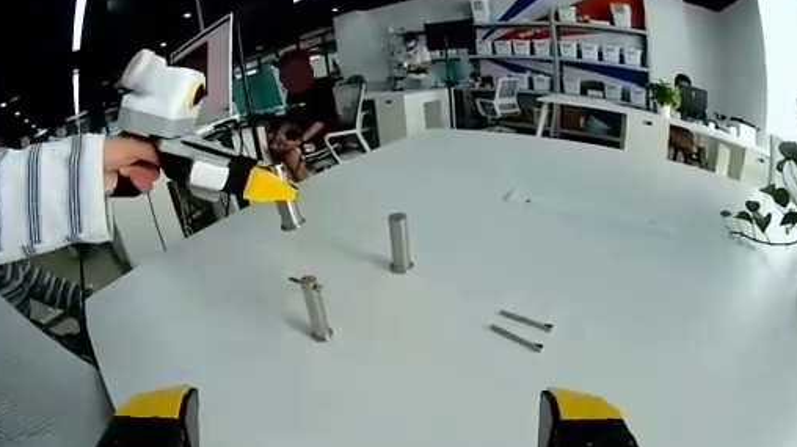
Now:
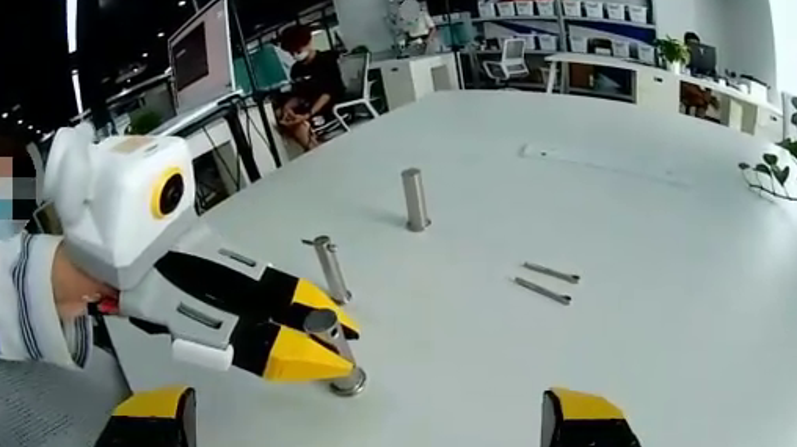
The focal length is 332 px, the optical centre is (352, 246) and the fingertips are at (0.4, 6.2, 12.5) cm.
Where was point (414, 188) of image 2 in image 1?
[400, 233]
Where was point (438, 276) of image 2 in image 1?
[418, 320]
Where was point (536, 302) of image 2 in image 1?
[510, 349]
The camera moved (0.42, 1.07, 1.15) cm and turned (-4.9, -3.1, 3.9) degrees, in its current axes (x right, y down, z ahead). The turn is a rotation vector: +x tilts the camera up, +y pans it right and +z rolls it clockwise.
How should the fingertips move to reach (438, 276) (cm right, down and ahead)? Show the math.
Same point in image 1: (418, 320)
Lens distortion: too large to triangulate
Estimated depth ≈ 28.3 cm
Right of the camera ≈ 7.5 cm
Down from the camera ≈ 2.6 cm
Offset = (right, down, depth) - fingertips = (7.5, 2.6, 28.3) - (0.4, 6.2, 12.5) = (7.1, -3.6, 15.8) cm
Would closing now pinch that exact spot? no
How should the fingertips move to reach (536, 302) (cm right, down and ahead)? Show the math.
Same point in image 1: (510, 349)
Lens distortion: too large to triangulate
Estimated depth ≈ 22.8 cm
Right of the camera ≈ 14.3 cm
Down from the camera ≈ 4.3 cm
Offset = (right, down, depth) - fingertips = (14.3, 4.3, 22.8) - (0.4, 6.2, 12.5) = (13.9, -1.9, 10.3) cm
Would closing now pinch that exact spot? no
